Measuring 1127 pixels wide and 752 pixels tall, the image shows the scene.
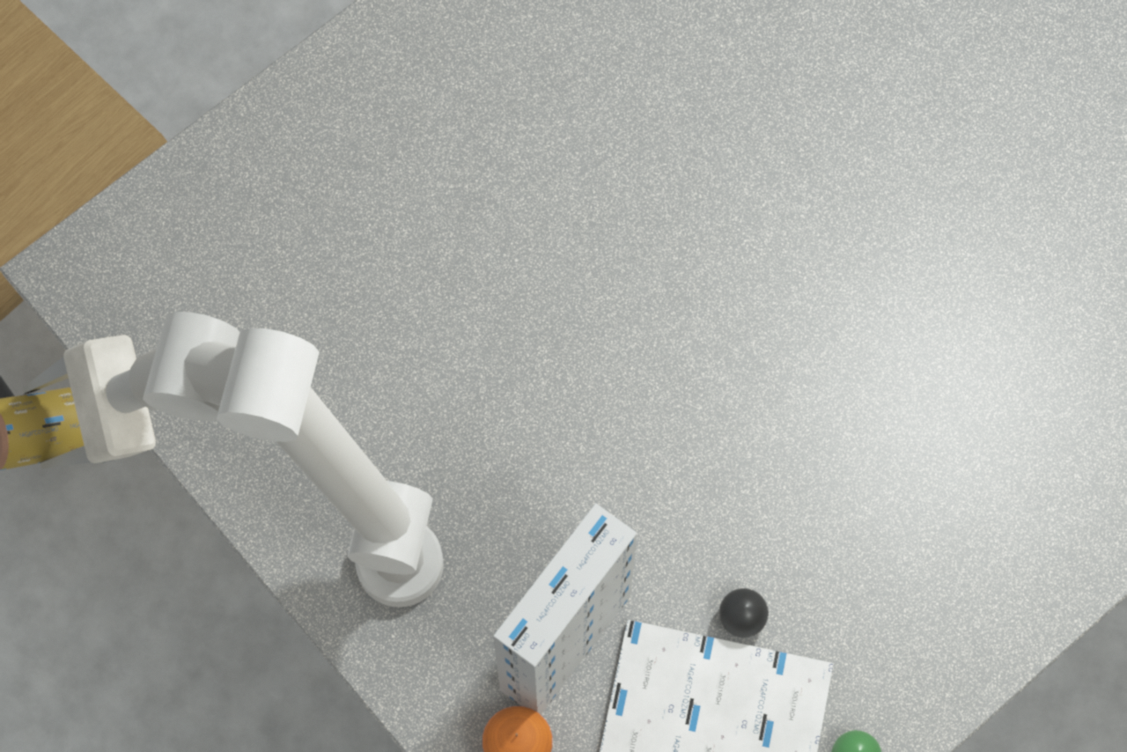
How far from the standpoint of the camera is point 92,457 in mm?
2385

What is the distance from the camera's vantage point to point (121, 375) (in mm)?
2350

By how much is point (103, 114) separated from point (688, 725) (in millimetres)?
1370

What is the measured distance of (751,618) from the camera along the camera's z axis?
2.688 meters

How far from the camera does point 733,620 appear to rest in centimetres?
269.1

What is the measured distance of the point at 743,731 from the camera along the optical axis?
268.6 cm

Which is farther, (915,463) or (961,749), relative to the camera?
(961,749)

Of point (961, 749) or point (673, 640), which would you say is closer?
point (673, 640)

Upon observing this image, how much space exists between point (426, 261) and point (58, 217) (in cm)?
78.0

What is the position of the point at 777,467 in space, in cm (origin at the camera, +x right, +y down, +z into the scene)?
(25.1, 10.7, 280.1)

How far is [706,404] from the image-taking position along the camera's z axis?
2.826 metres

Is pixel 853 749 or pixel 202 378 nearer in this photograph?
pixel 202 378

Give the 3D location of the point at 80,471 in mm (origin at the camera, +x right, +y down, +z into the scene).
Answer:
(-766, 152, 3778)

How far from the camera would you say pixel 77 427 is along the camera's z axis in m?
2.514

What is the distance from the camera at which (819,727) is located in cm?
268.7

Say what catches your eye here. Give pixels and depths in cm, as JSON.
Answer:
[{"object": "box", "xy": [565, 610], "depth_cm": 245.3}]

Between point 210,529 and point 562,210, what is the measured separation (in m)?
1.100

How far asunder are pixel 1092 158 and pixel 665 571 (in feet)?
2.448
